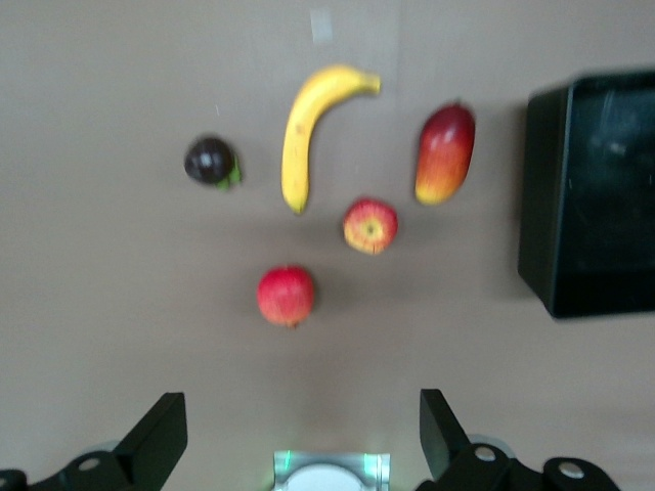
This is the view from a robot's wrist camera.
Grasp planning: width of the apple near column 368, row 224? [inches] 2.6
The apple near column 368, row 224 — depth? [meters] 0.477
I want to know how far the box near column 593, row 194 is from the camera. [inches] 19.8
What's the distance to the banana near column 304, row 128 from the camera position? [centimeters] 47.1
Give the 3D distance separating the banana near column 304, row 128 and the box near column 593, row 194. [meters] 0.375
